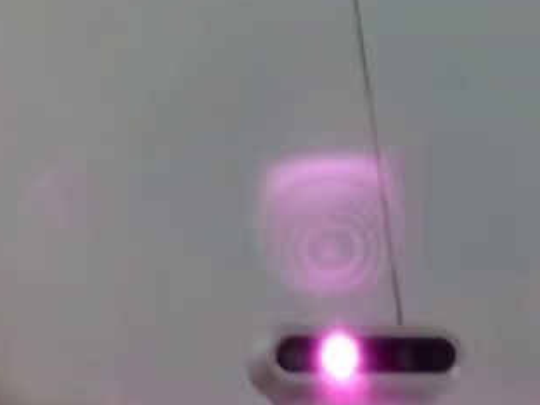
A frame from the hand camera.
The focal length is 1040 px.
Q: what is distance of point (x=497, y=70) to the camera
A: Roughly 848mm.
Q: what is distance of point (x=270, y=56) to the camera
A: Roughly 847mm.
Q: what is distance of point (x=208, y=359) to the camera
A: Roughly 823mm.
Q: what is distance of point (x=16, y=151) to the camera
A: Roughly 836mm.
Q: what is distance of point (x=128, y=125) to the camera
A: Roughly 840mm.
